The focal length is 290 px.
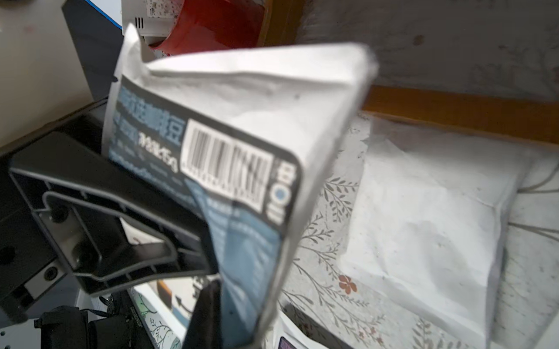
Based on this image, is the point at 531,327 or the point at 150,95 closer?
the point at 150,95

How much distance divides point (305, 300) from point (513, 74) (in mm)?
212

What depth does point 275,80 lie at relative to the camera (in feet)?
0.204

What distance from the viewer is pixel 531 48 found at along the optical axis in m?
0.193

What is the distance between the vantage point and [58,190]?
0.085 metres

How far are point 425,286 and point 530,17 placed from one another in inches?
6.48

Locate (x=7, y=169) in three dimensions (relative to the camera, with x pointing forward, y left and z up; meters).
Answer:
(0.083, 0.090, 0.001)

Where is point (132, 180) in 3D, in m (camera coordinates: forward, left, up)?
(0.081, 0.044, -0.002)

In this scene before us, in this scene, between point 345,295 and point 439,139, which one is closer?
point 439,139

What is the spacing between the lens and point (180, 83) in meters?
0.066

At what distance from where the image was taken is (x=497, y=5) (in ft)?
0.666

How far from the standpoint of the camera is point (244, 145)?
61 millimetres

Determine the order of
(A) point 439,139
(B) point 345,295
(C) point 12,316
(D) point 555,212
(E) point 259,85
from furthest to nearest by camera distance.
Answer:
(B) point 345,295
(A) point 439,139
(D) point 555,212
(C) point 12,316
(E) point 259,85

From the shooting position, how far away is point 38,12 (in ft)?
0.258

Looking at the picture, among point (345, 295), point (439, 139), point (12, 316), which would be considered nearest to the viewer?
point (12, 316)

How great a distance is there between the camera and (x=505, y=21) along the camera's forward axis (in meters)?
0.200

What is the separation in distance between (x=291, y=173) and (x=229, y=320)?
3.9cm

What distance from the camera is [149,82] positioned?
2.82 inches

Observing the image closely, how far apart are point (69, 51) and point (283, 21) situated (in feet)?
0.770

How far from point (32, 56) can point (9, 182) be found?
4.1cm

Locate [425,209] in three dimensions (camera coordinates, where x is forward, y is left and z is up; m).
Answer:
(0.222, -0.095, -0.020)

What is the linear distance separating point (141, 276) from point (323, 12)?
0.273 m

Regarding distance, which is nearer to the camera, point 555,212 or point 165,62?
point 165,62
